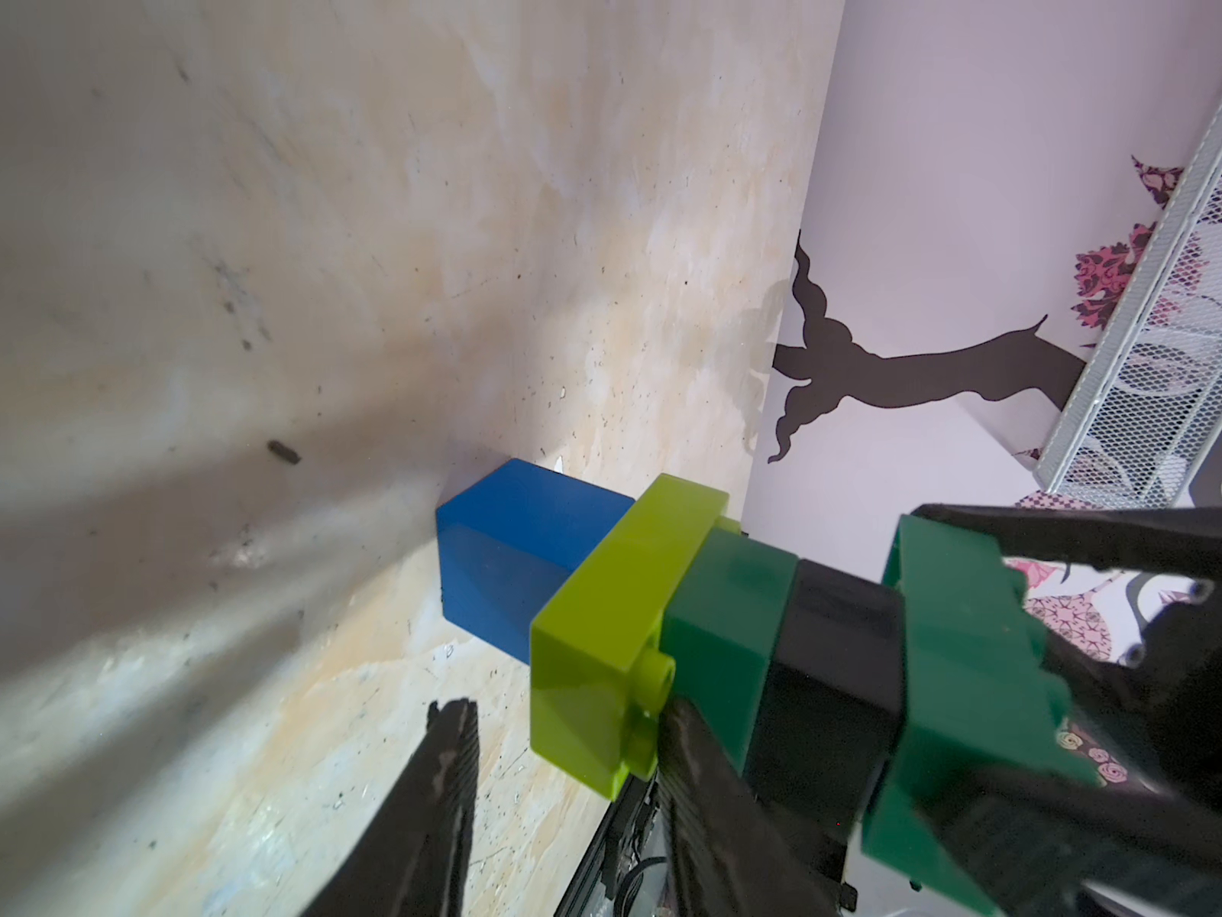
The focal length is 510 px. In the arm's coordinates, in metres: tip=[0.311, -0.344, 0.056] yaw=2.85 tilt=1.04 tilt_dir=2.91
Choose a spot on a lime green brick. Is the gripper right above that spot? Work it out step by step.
Lime green brick: pixel (597, 663)
Spot straight below the gripper: (560, 730)
Offset right in the image ≈ 0.001 m
Offset up in the image ≈ 0.018 m
Image right, in the arm's axes = (cos(yaw), sin(yaw)) = (cos(2.85), sin(2.85)) = (-0.958, 0.287)
Image up, in the arm's axes = (-sin(yaw), cos(yaw)) = (-0.287, -0.958)
Move = offset right × image right + offset up × image up = 0.001 × (-0.958, 0.287) + 0.018 × (-0.287, -0.958) = (-0.006, -0.017) m
Goal = tip + move = (0.311, -0.344) + (-0.006, -0.017) = (0.305, -0.361) m
Distance to move = √((-0.006)² + (-0.017)²) = 0.018 m
Lined up (within 0.02 m)? 0.018 < 0.02, so yes
